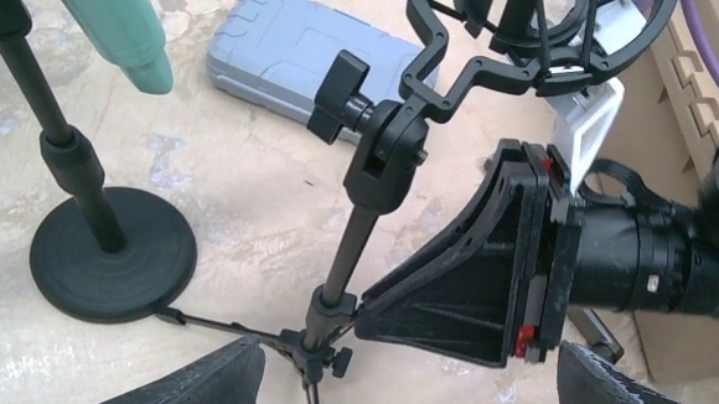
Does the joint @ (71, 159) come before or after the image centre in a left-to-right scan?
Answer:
before
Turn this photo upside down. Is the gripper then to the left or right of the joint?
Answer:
left
